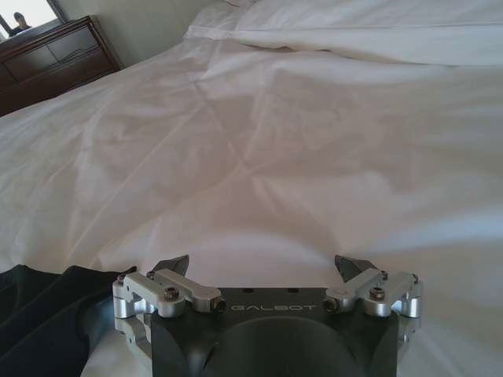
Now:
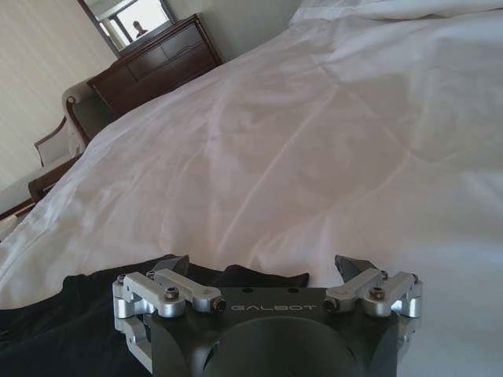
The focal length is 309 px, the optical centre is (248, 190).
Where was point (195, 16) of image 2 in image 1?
[88, 18]
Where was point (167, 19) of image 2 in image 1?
[55, 17]
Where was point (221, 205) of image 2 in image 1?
[80, 214]
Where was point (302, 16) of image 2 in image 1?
[193, 33]
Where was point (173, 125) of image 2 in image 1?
[48, 134]
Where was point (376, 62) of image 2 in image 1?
[234, 84]
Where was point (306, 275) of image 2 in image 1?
[133, 268]
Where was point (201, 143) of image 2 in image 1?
[73, 153]
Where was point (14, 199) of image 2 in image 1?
out of view
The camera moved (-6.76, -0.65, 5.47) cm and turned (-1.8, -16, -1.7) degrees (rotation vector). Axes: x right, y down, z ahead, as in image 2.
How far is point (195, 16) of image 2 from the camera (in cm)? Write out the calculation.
In image 1: (88, 18)
Lens distortion: small
Corrected for the turn = (88, 18) rotated by (1.8, 16, 1.7) degrees = (189, 19)
Parallax in x = 189 - 195 = -6 px, too small to triangulate
Estimated depth ~ 254.4 cm
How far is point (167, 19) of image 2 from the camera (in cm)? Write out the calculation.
In image 1: (55, 17)
Lens distortion: small
Corrected for the turn = (55, 17) rotated by (1.8, 16, 1.7) degrees = (162, 21)
Parallax in x = 162 - 167 = -5 px, too small to triangulate
Estimated depth ~ 292.0 cm
